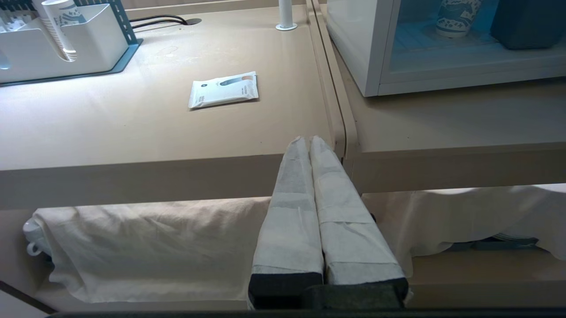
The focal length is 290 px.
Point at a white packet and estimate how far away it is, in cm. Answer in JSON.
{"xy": [224, 89], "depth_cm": 53.3}
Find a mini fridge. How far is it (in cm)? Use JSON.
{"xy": [353, 53], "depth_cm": 49.1}
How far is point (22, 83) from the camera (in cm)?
64.0
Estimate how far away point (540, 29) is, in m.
0.426
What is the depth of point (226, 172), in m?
0.428
